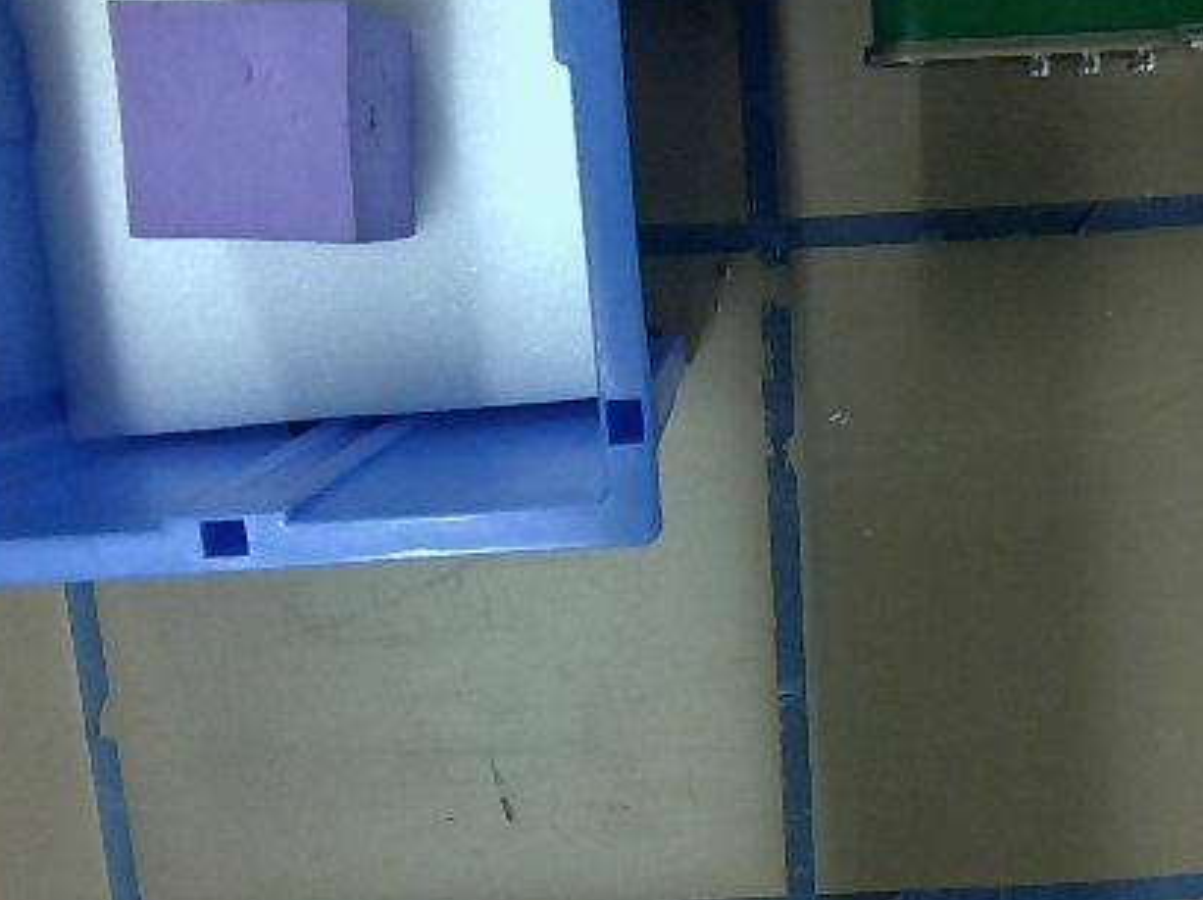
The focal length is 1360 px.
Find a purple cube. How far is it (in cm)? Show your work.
Location: (263, 119)
Opposite edges: (119, 122), (413, 122)
Apparent size = 413 - 119 = 294 px
Physical size ~ 7.7 cm
Depth = focal length * physical size / apparent size = 1360 * 7.7 / 294 = 35.6 cm
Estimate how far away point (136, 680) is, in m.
0.475
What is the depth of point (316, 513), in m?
0.331
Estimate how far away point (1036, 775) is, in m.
0.478
